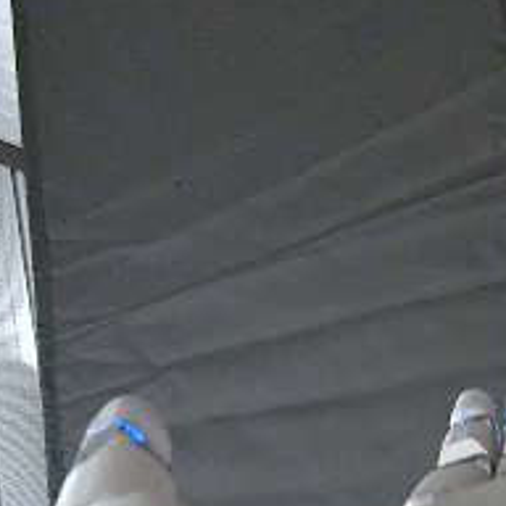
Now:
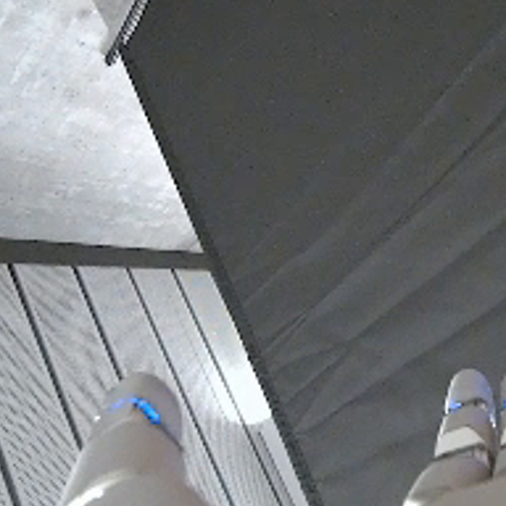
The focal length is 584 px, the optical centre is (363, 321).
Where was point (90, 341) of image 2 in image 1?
out of view
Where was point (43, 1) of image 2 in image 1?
out of view
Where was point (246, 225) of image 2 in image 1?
[85, 184]
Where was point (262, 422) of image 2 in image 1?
hidden
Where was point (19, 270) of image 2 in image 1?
out of view
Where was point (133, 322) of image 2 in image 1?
out of view
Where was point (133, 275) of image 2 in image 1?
out of view
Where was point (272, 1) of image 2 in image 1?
out of view
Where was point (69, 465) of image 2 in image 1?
out of view
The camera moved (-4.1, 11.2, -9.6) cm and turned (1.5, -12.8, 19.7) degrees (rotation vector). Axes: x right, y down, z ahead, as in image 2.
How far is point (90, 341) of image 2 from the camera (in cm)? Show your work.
In image 1: out of view, so can't triangulate
Depth ≈ 166.9 cm
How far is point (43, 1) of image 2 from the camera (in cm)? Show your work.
In image 1: out of view, so can't triangulate
Depth ≈ 112.7 cm
